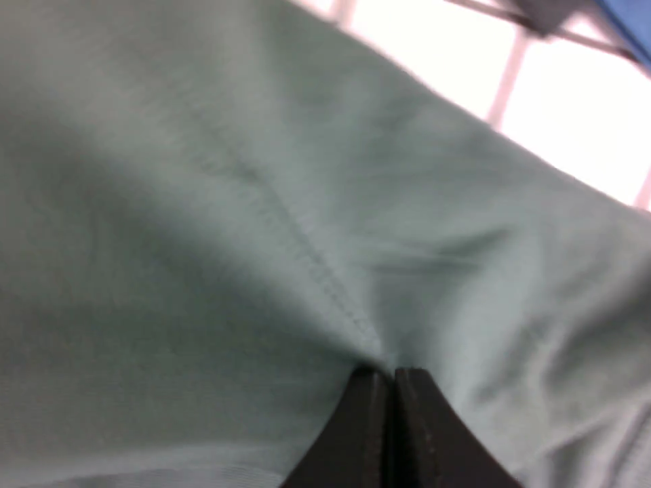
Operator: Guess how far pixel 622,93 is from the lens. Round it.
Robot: 16 centimetres.
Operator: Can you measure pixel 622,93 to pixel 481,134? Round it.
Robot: 4 centimetres.
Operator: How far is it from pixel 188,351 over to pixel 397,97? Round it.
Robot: 8 centimetres.
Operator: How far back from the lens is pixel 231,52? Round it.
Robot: 14 centimetres.
